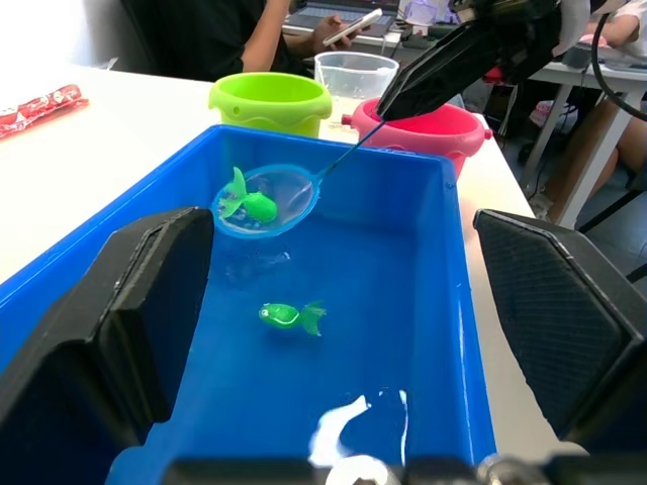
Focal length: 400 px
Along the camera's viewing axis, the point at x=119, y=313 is 56 mm out.
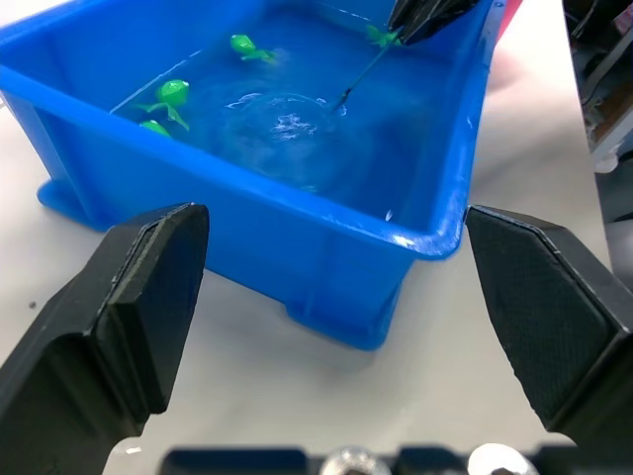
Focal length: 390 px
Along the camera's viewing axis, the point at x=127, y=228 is 72 mm out.
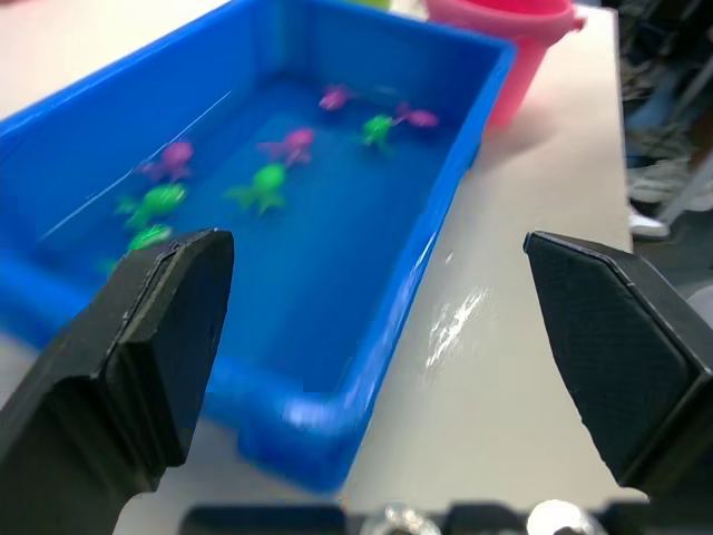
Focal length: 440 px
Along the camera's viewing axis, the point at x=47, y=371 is 54 mm out.
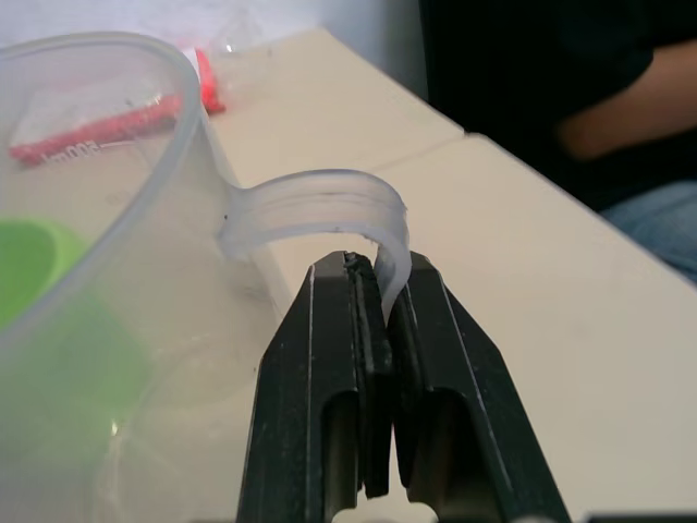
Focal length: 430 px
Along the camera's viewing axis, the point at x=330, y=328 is 62 mm out.
